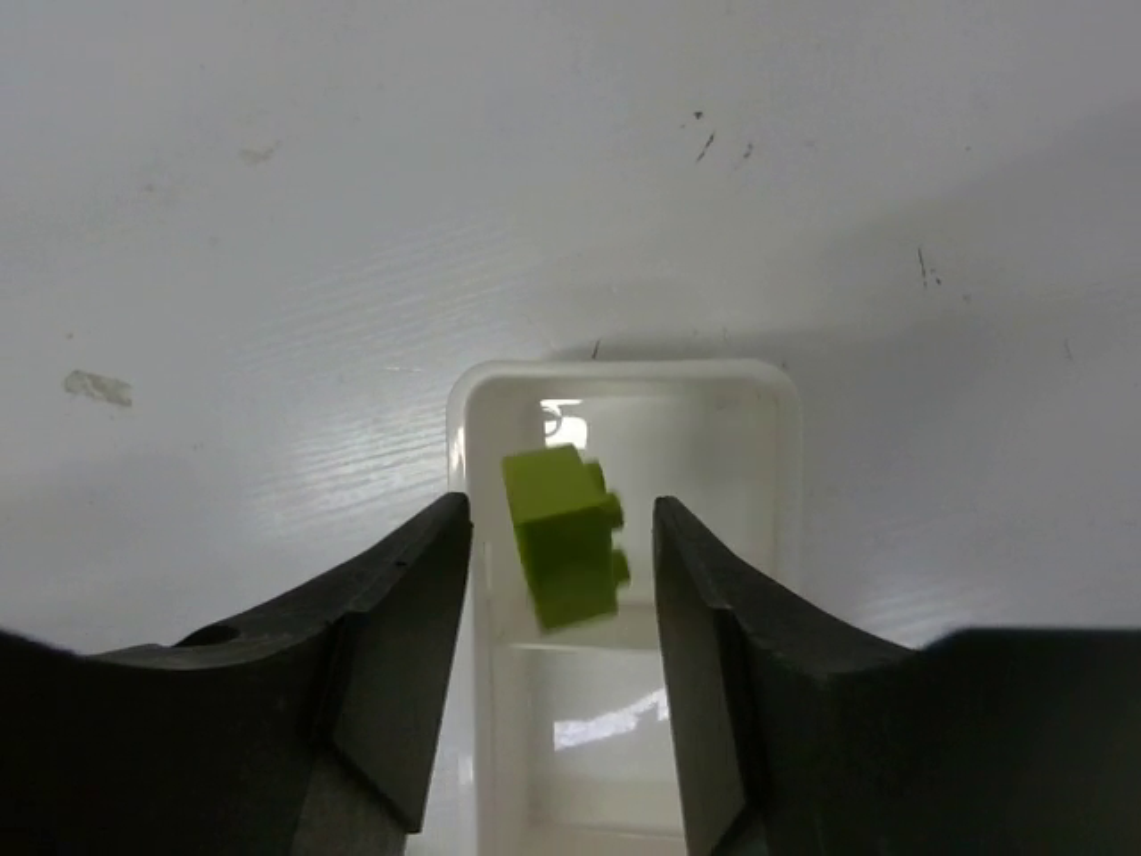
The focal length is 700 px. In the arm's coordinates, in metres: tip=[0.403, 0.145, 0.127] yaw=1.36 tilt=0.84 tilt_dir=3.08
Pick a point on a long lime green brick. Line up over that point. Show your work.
Long lime green brick: pixel (564, 509)
Where the gripper would land: (571, 502)
Offset right in the image ~ -0.002 m
Offset up in the image ~ -0.001 m
Image right, in the arm's axes = (cos(yaw), sin(yaw)) = (cos(1.36), sin(1.36)) = (0.209, 0.978)
Image up, in the arm's axes = (-sin(yaw), cos(yaw)) = (-0.978, 0.209)
Move = offset right * image right + offset up * image up = -0.002 * (0.209, 0.978) + (-0.001) * (-0.978, 0.209) = (0.001, -0.002) m
Target = tip + move = (0.403, 0.145) + (0.001, -0.002) = (0.404, 0.143) m
Length of the move = sqrt(0.001**2 + (-0.002)**2) = 0.002 m
Lined up before the move (within 0.02 m)? 0.002 < 0.02, so yes
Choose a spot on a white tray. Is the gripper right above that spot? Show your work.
White tray: pixel (576, 776)
Where the gripper would land: (571, 502)
Offset right in the image ~ -0.017 m
Offset up in the image ~ -0.120 m
Image right, in the arm's axes = (cos(yaw), sin(yaw)) = (cos(1.36), sin(1.36)) = (0.209, 0.978)
Image up, in the arm's axes = (-sin(yaw), cos(yaw)) = (-0.978, 0.209)
Move = offset right * image right + offset up * image up = -0.017 * (0.209, 0.978) + (-0.120) * (-0.978, 0.209) = (0.114, -0.042) m
Target = tip + move = (0.403, 0.145) + (0.114, -0.042) = (0.517, 0.103) m
Length of the move = sqrt(0.114**2 + (-0.042)**2) = 0.121 m
Lined up (within 0.02 m)? 0.121 >= 0.02, so no
